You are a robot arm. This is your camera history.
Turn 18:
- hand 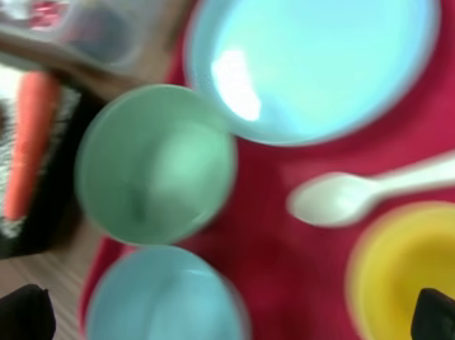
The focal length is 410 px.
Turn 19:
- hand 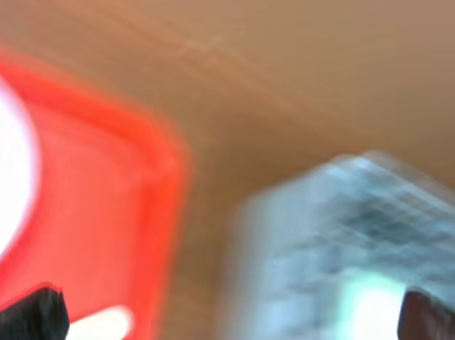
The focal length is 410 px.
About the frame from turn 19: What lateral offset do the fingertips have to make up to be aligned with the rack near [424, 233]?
175 millimetres right
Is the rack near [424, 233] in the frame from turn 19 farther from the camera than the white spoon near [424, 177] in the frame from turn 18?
Yes
